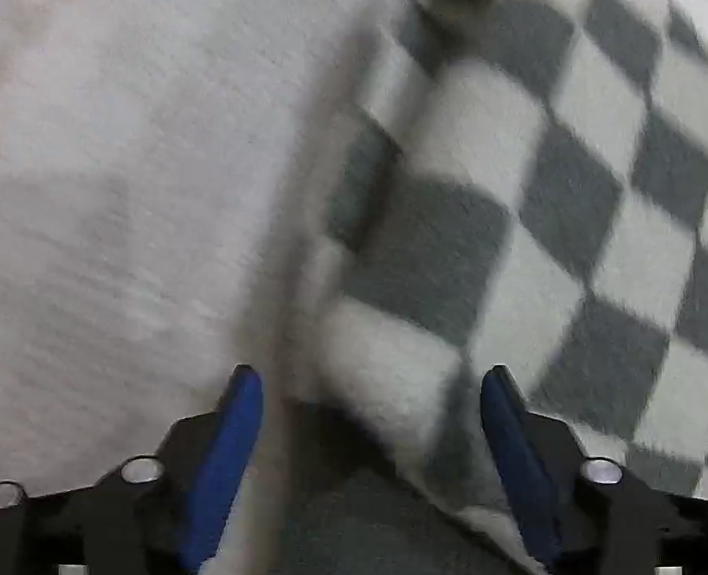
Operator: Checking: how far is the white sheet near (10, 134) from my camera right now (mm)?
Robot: 173 mm
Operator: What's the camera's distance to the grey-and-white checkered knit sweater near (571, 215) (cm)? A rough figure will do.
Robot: 18 cm
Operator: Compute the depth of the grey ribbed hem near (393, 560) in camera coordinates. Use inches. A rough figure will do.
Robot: 6 in
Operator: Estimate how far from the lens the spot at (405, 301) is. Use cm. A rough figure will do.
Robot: 15 cm
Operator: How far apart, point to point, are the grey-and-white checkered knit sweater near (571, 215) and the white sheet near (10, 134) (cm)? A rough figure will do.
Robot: 25 cm
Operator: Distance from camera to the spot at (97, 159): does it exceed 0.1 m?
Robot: yes
